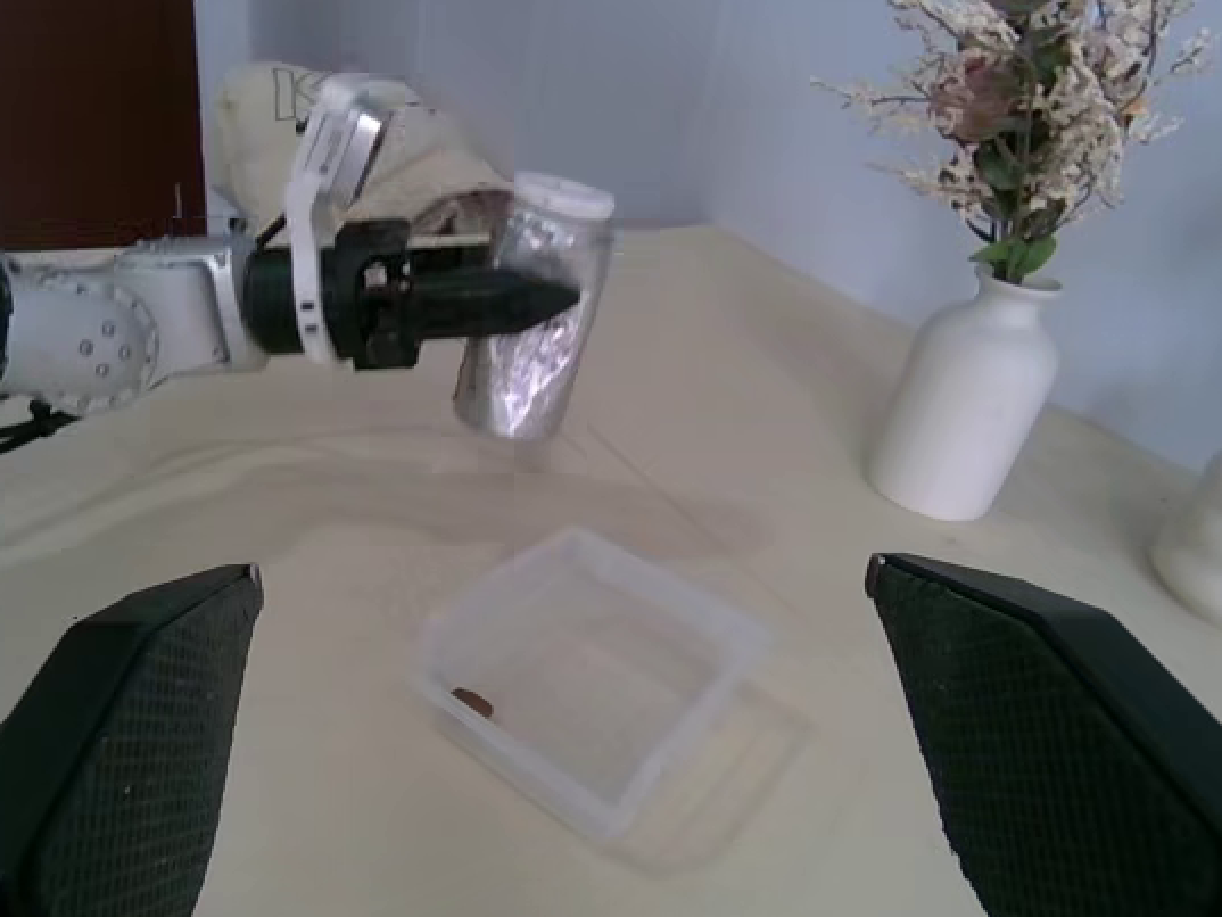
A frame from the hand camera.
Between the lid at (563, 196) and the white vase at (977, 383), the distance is 28.9 centimeters.
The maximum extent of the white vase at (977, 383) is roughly 13.9 centimeters.
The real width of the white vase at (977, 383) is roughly 7.6 centimeters.
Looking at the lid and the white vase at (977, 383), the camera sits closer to the lid.
